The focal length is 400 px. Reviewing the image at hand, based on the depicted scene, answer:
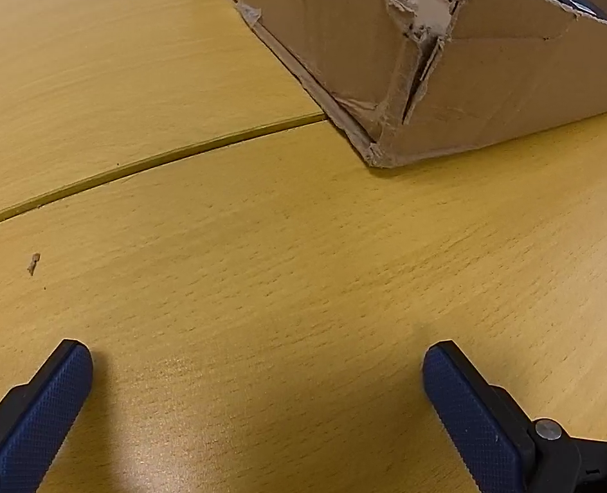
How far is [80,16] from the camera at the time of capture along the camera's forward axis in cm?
24.4

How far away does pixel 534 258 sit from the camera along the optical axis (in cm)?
15.0

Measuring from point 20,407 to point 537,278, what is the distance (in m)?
0.18

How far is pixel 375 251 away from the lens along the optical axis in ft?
0.47

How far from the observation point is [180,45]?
0.21 m

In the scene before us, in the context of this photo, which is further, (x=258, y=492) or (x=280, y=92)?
(x=280, y=92)

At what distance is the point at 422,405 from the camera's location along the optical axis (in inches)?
4.52

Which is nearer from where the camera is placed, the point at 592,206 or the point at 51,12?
the point at 592,206

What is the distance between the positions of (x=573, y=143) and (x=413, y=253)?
15.8 cm

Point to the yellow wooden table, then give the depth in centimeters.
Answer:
(200, 236), 14.1 centimeters

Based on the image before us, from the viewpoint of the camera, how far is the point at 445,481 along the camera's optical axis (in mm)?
101

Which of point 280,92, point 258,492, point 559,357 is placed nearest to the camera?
point 258,492

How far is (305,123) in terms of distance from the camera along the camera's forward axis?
0.18 metres

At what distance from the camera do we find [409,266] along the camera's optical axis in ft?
0.47

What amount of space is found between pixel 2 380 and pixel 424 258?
0.523ft

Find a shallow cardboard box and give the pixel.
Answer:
(509,81)

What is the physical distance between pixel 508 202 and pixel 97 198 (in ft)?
0.59

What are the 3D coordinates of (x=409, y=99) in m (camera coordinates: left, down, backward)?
(-0.038, -0.050, -0.128)

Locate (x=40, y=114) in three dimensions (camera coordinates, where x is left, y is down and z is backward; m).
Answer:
(0.142, -0.072, -0.172)
